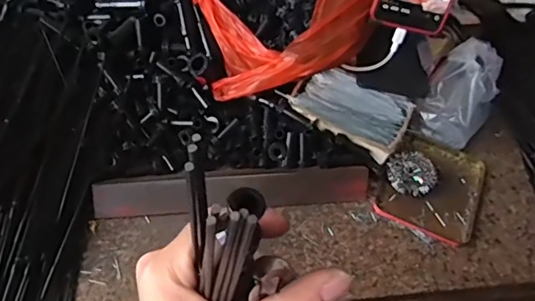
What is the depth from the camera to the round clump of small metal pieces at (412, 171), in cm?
54.1
